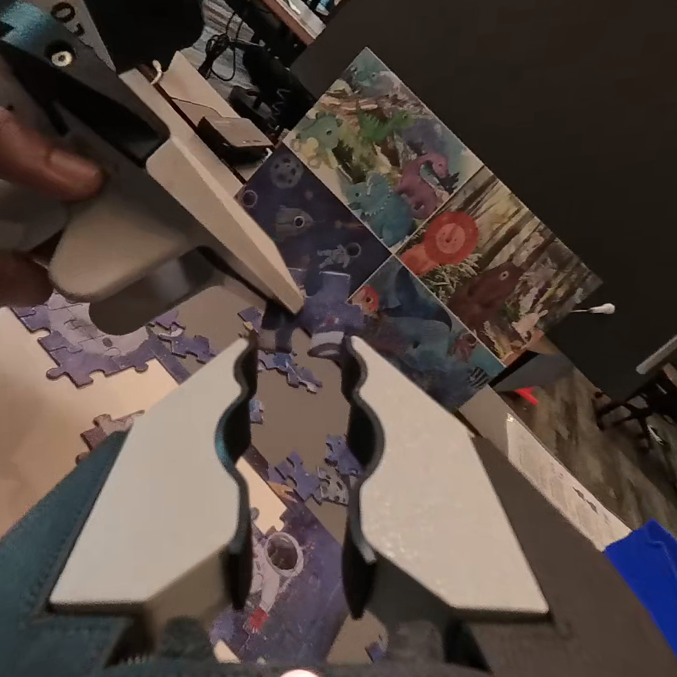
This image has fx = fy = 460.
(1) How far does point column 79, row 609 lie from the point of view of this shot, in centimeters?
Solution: I'd estimate 5.7 cm.
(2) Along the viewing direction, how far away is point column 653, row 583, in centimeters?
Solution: The depth is 39.9 cm.
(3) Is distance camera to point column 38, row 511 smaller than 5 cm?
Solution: no
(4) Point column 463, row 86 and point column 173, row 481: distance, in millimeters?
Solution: About 488 mm apart.
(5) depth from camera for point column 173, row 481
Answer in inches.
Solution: About 3.0 in from the camera.
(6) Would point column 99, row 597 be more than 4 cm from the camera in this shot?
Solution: yes
